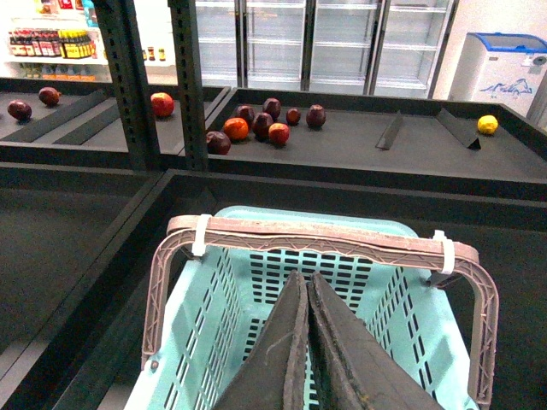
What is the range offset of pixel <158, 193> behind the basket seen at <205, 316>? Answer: approximately 14.9 inches
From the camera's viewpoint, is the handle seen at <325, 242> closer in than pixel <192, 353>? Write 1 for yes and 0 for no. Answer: 1
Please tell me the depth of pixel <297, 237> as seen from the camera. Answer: approximately 10.8 inches
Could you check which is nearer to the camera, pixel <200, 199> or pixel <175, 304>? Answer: pixel <175, 304>
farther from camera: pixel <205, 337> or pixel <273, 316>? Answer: pixel <205, 337>
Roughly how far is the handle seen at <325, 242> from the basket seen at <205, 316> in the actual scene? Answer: approximately 7.7 inches
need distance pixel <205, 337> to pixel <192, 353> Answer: approximately 1.5 inches
